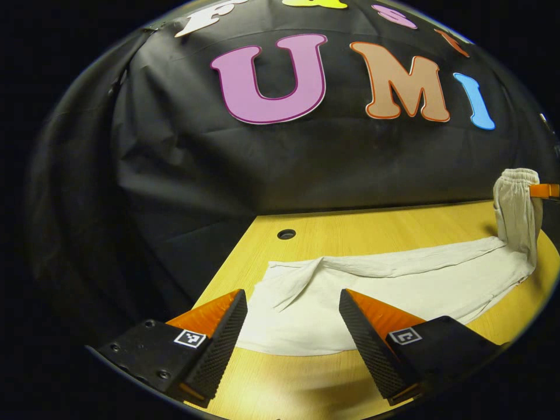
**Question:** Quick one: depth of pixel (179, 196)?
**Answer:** 54.1 cm

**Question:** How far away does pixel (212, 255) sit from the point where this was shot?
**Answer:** 63.0 cm

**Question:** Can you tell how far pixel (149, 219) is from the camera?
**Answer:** 56.0 cm

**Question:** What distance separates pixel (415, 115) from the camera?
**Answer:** 35.5 cm

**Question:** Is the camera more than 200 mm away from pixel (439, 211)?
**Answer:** yes

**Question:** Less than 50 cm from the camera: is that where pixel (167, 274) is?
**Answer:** no

